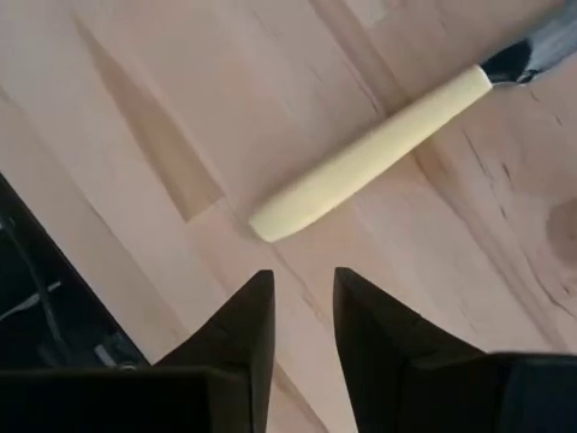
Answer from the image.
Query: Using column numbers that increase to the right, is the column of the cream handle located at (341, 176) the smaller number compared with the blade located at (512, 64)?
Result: Yes
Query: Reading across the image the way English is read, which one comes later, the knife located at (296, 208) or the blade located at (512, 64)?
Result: The blade
